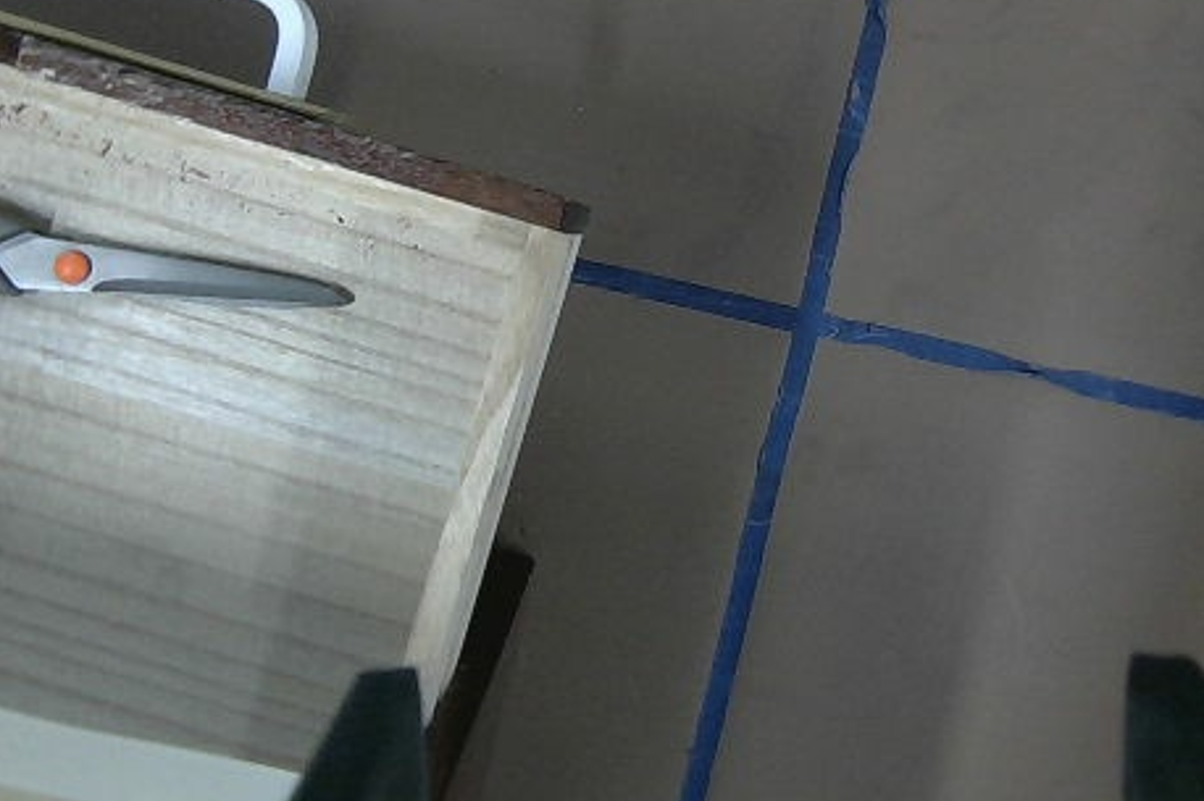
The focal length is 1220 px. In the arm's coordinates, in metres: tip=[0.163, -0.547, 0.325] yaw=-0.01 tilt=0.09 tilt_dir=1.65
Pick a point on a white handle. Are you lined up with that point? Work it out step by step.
White handle: pixel (298, 32)
Spot straight below the gripper: (716, 377)
Gap right in the picture ~ -0.117 m
Gap up in the picture ~ 0.118 m
Picture right, in the arm's axes = (cos(yaw), sin(yaw)) = (cos(-0.01), sin(-0.01)) = (1.000, -0.010)
Picture up, in the arm's axes = (-sin(yaw), cos(yaw)) = (0.010, 1.000)
Move = gap right * picture right + gap up * picture up = -0.117 * (1.000, -0.010) + 0.118 * (0.010, 1.000) = (-0.116, 0.119) m
Goal = tip + move = (0.163, -0.547) + (-0.116, 0.119) = (0.047, -0.428) m
Distance to move = sqrt((-0.116)**2 + 0.119**2) = 0.166 m
Lined up (within 0.02 m)? 0.166 >= 0.02, so no
